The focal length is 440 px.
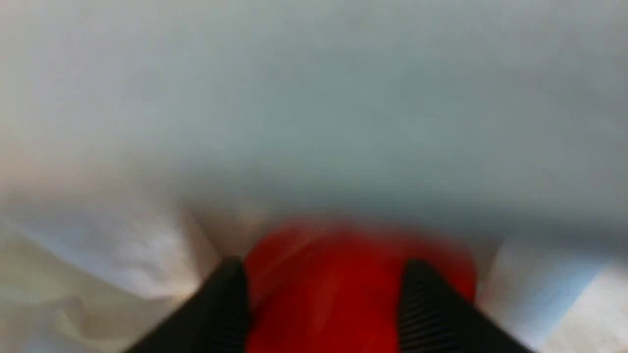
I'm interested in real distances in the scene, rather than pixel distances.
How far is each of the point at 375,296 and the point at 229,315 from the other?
0.129ft

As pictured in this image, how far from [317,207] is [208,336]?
0.069 metres

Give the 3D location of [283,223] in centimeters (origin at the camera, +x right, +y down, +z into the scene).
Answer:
(-1.1, 1.4, 14.7)

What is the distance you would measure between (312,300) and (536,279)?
0.068 m

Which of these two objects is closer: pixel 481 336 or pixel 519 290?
pixel 481 336

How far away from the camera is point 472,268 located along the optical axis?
0.137 metres

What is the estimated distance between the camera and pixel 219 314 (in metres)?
0.089

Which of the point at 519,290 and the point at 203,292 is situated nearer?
the point at 203,292

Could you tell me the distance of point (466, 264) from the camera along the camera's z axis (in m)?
0.137

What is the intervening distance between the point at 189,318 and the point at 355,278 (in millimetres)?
49

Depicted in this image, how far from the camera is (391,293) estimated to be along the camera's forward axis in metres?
0.117

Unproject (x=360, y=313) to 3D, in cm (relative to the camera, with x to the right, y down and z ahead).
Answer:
(1.1, 3.4, 11.4)

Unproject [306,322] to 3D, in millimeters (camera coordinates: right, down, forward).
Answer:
(-2, 36, 115)

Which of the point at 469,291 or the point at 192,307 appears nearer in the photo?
the point at 192,307

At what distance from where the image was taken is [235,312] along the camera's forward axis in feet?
0.332

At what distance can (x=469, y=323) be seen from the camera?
83 millimetres

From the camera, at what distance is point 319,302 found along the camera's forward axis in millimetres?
116

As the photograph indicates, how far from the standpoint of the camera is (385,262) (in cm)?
12.4

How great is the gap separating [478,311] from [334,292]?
40 mm

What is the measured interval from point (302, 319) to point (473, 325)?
0.047m

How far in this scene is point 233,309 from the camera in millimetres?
99
